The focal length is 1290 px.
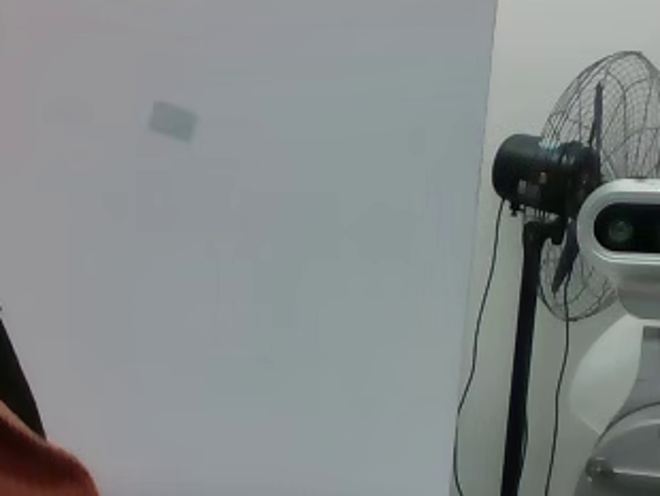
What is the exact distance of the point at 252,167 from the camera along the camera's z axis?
0.856 m

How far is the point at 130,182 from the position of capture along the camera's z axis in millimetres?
870

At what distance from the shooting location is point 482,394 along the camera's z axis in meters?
2.114

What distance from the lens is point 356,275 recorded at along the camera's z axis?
2.787 ft

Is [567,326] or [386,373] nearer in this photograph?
[386,373]

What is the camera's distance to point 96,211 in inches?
34.47

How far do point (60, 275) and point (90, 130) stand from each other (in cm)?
10.0

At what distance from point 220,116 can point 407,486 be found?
10.82 inches

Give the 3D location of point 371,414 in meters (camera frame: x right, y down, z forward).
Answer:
(0.028, 0.110, 0.855)

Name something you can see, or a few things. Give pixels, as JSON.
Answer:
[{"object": "fan", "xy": [597, 175]}]

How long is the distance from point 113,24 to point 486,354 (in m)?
1.344

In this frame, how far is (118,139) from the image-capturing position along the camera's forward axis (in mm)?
870

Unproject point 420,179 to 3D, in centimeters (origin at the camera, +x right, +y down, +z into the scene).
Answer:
(5.8, -4.4, 83.9)

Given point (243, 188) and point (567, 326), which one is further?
point (567, 326)

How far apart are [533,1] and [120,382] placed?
145.6 centimetres

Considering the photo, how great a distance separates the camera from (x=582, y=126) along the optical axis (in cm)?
216.7

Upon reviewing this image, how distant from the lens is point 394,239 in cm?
84.4

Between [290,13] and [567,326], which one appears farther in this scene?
[567,326]
